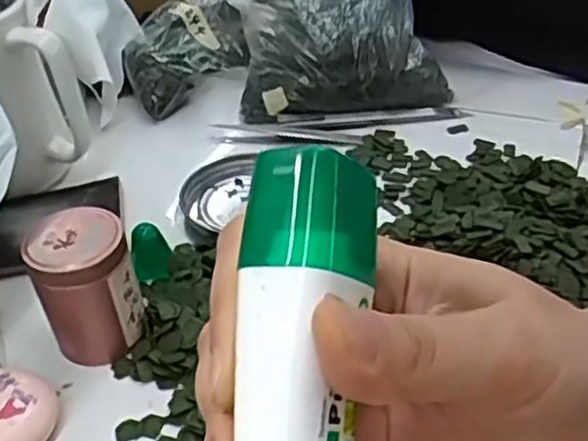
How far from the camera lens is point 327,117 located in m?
0.51

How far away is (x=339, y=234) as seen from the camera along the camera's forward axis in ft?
0.55

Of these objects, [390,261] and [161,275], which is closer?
[390,261]

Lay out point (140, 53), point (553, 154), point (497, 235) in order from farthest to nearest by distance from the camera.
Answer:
point (140, 53) > point (553, 154) > point (497, 235)

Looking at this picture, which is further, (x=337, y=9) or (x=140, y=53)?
(x=140, y=53)

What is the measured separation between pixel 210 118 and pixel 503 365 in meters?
0.42

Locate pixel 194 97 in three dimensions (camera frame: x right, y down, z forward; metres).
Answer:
(-0.074, -0.093, 0.562)

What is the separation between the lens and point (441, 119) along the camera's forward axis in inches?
20.29

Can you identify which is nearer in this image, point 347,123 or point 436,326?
point 436,326

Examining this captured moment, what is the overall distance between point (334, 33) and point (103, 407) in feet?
0.94

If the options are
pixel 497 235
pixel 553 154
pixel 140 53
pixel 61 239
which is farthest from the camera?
pixel 140 53

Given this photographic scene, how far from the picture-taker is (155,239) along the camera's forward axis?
0.40m

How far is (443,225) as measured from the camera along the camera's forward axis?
41.2 centimetres

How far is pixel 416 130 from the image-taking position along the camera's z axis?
0.51 m

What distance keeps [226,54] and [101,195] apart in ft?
0.51

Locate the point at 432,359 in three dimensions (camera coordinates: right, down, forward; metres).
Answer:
(0.030, 0.030, 0.158)

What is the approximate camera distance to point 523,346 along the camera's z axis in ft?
0.56

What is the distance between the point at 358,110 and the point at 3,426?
1.002 ft

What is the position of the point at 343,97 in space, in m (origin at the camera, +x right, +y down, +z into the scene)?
(0.035, -0.085, 0.508)

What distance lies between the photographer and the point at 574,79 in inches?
21.52

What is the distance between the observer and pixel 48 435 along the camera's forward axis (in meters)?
0.32

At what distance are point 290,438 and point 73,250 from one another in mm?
206

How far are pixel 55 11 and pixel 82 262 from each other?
0.27 meters
